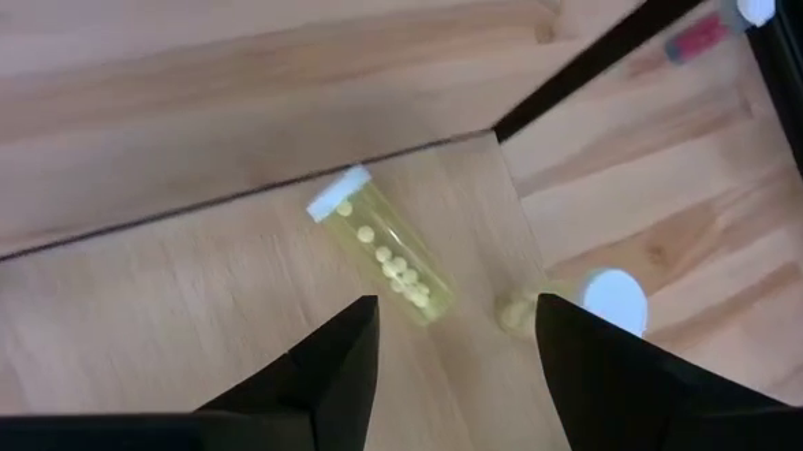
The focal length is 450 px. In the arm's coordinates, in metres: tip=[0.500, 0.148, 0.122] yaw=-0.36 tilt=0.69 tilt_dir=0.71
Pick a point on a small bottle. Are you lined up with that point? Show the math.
Small bottle: pixel (351, 209)
Spot straight below the gripper: (357, 332)
Error right in the image ≈ -0.015 m
Error up in the image ≈ 0.047 m
Image right, in the arm's axes = (cos(yaw), sin(yaw)) = (cos(-0.36), sin(-0.36)) = (0.936, -0.352)
Image up, in the arm's axes = (-sin(yaw), cos(yaw)) = (0.352, 0.936)
Move = error right * image right + error up * image up = -0.015 * (0.936, -0.352) + 0.047 * (0.352, 0.936) = (0.003, 0.049) m
Goal = tip + move = (0.500, 0.148) + (0.003, 0.049) = (0.503, 0.197) m
Length of the move = sqrt(0.003^2 + 0.049^2) = 0.049 m
Lined up (within 0.02 m)? 0.049 >= 0.02, so no
